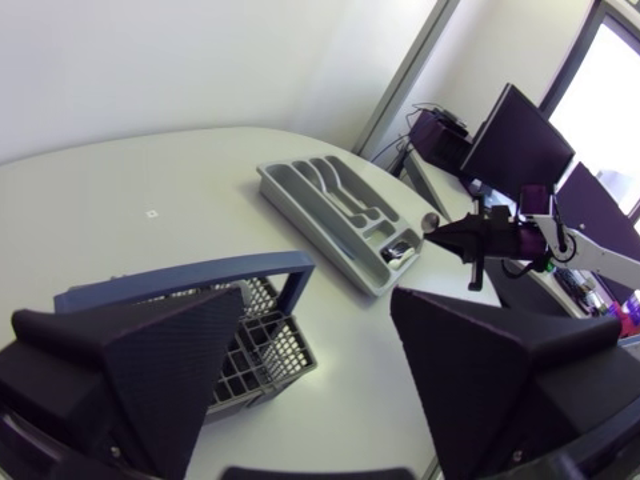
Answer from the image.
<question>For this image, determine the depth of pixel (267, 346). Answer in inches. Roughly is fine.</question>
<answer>11 in or so.</answer>
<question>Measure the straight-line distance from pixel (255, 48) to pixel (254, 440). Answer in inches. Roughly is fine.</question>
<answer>Estimated: 33 in.</answer>
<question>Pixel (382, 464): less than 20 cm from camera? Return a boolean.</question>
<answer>false</answer>
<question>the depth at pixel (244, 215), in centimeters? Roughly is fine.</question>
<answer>Looks like 57 cm.</answer>
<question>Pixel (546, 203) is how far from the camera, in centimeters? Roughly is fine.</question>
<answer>It's 34 cm away.</answer>
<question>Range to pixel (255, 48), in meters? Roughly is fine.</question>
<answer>0.67 m, roughly.</answer>
